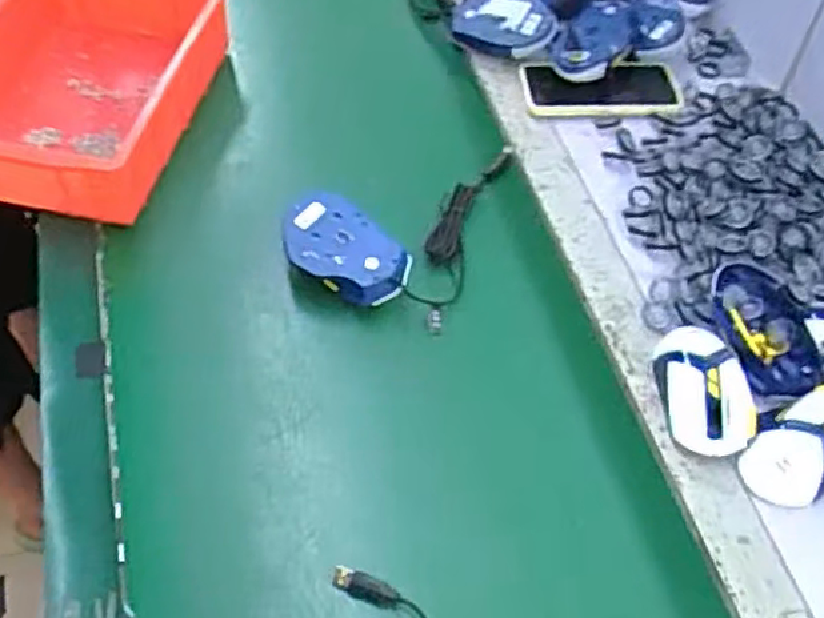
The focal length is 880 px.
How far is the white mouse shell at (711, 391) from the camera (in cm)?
69.1
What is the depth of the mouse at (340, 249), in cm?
75.5
